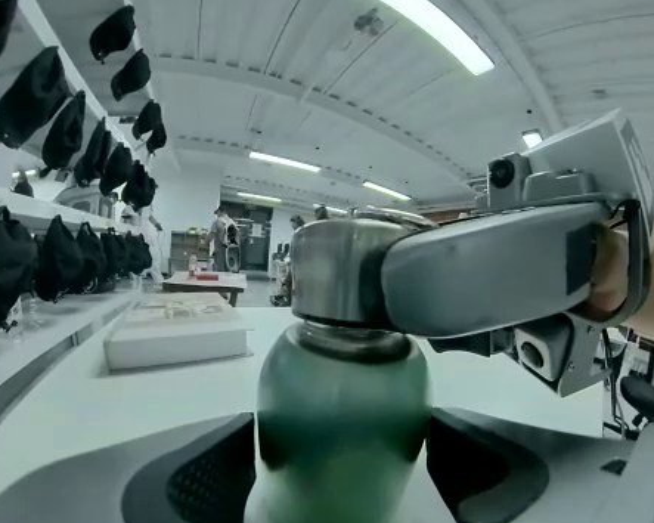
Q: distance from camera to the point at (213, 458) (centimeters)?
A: 5.7 centimeters.
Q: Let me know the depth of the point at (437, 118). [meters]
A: 2.516 meters.
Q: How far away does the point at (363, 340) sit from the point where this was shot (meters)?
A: 0.076 meters.
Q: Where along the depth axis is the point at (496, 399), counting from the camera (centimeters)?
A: 18.6 centimeters.
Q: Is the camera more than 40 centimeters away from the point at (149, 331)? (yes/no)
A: No.
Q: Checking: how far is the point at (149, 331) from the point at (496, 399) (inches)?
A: 16.2 inches.
